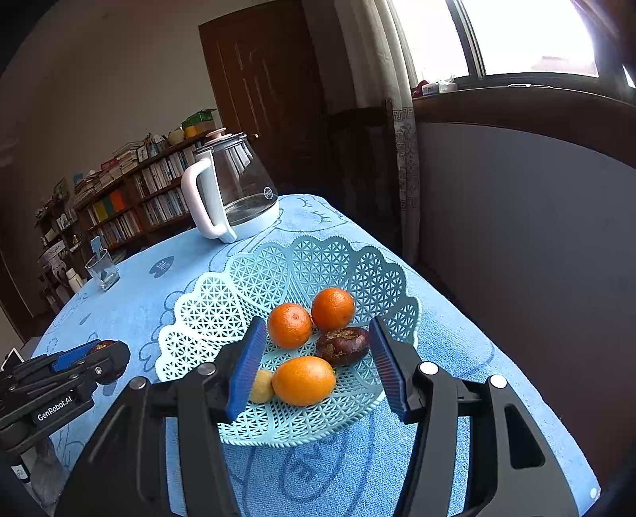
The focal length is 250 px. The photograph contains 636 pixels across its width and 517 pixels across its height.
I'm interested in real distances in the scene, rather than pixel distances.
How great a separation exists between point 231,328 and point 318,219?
25.0 cm

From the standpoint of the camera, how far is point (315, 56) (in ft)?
4.10

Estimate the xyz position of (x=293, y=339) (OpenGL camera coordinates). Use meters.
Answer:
(-0.017, -0.064, -0.191)

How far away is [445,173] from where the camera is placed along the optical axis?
2.536 feet

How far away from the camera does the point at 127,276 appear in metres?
0.43

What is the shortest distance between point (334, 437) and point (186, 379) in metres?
0.12

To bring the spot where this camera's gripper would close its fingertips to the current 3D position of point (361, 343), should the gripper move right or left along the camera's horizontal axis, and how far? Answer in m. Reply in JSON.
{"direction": "right", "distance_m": 0.033}

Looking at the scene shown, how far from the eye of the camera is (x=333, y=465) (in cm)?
11.5

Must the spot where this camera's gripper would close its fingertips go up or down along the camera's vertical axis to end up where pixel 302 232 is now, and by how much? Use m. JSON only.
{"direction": "up", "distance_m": 0.081}

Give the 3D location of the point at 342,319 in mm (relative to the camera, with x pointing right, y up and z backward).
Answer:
(23, -49, -200)

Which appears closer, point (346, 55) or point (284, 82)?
point (346, 55)

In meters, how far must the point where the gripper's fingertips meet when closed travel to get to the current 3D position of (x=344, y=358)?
0.05

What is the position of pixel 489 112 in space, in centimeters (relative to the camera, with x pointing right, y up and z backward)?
(47.5, 40.2, -44.4)

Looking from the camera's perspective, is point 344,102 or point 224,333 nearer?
point 224,333

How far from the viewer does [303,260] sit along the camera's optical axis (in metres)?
0.27

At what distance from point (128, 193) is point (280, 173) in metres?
1.31

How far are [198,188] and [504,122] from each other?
72.0 cm

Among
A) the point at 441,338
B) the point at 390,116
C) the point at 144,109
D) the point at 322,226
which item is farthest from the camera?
the point at 144,109

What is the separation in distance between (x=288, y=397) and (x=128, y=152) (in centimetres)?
205.8

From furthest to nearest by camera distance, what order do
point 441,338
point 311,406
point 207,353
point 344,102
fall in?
point 344,102, point 207,353, point 441,338, point 311,406

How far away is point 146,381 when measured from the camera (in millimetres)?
63

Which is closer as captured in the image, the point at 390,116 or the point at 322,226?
the point at 322,226

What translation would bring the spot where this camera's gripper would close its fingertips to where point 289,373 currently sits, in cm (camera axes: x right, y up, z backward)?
(-1.8, -4.0, -2.2)

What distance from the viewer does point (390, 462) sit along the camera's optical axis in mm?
107

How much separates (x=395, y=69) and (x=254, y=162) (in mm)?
786

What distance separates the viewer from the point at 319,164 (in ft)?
5.87

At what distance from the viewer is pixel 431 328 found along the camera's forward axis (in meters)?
0.19
